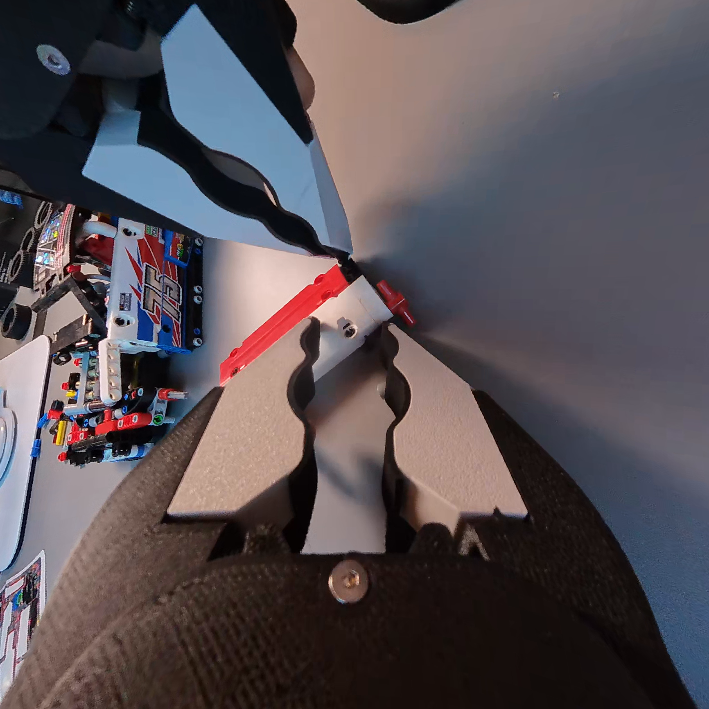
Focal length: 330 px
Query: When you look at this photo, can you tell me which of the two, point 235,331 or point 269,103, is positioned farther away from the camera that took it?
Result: point 235,331
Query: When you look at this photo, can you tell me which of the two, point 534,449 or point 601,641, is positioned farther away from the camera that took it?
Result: point 534,449
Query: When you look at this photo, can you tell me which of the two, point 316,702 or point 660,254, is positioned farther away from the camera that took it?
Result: point 660,254
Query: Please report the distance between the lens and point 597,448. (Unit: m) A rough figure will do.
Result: 0.11 meters
